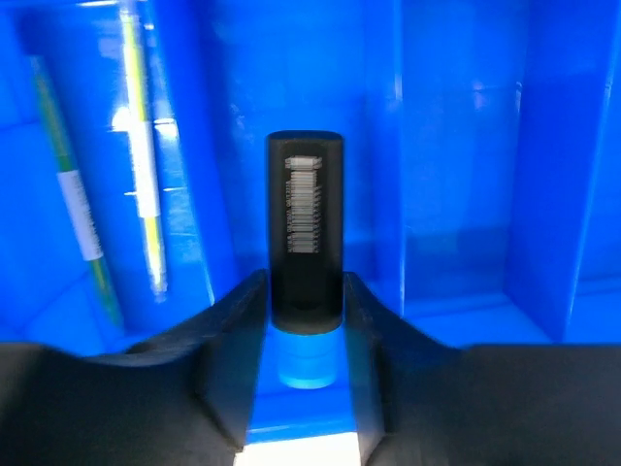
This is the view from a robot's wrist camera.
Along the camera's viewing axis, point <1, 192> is 0.154 metres out.
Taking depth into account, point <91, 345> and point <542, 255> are 0.245 metres apart.
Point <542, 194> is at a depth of 0.192 metres.
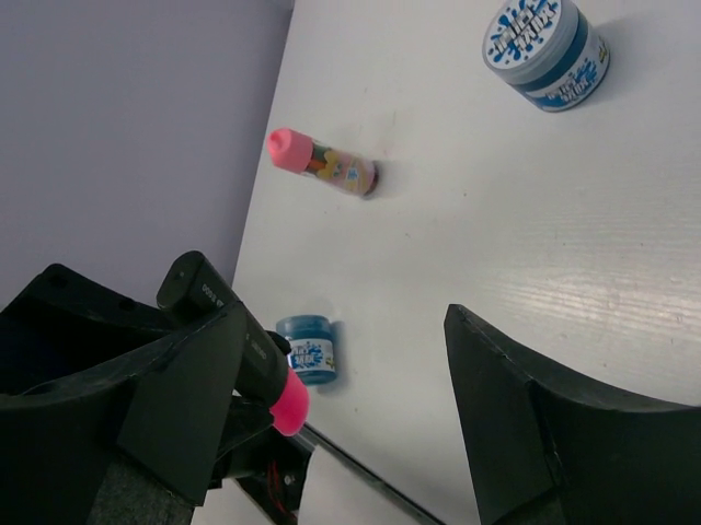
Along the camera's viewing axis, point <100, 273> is 0.693 metres out.
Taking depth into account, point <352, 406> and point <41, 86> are 0.649 metres apart.
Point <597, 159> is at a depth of 0.308 metres.
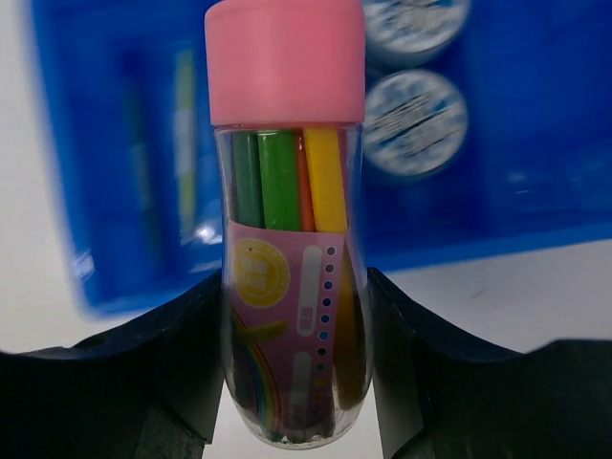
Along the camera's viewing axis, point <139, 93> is 0.288 metres out.
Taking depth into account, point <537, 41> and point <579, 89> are 0.055 metres apart.
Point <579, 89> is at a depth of 0.250 metres.
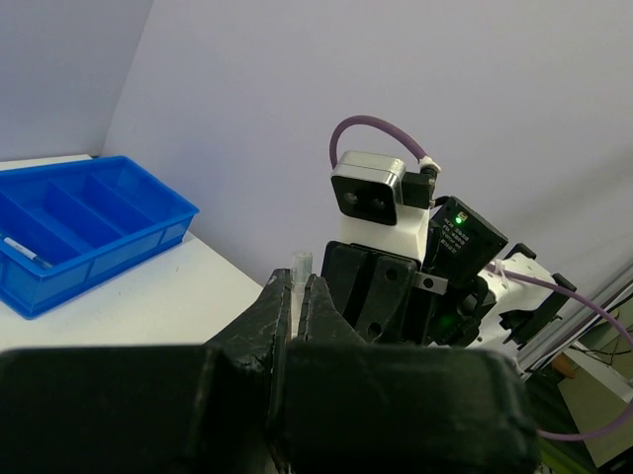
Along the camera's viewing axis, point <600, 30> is 0.577 metres out.
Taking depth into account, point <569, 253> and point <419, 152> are 0.581 metres apart.
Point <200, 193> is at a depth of 0.858 metres.
